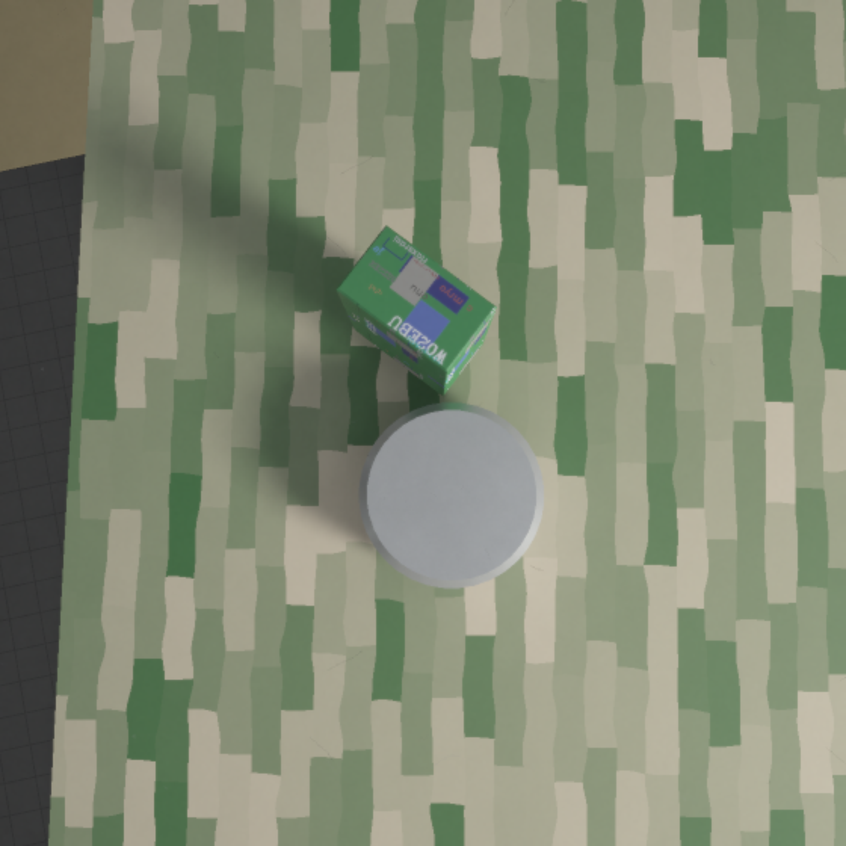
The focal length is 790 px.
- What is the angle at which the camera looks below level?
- Around 85°.
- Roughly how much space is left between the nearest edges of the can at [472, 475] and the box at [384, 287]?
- Around 6 mm.
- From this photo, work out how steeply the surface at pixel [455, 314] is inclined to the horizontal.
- Around 0°.
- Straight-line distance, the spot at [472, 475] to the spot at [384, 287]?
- Around 97 mm.
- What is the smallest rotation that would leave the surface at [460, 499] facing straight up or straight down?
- Around 0°.
